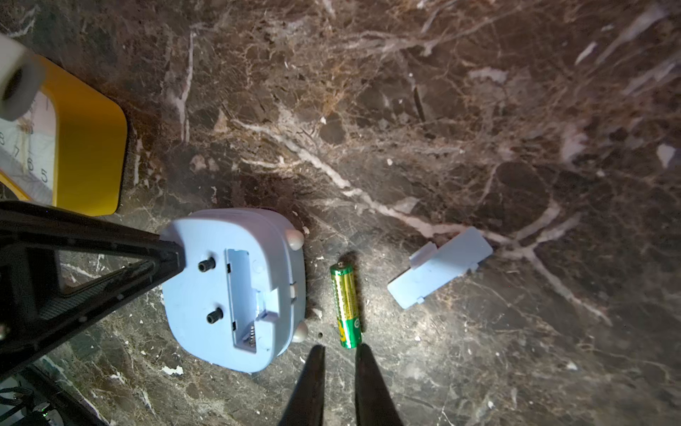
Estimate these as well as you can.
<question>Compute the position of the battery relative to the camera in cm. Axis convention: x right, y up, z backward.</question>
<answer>(0.3, -2.8, -14.2)</answer>
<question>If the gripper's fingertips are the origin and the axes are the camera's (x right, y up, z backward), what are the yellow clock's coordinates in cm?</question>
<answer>(-20.0, 9.9, -7.7)</answer>
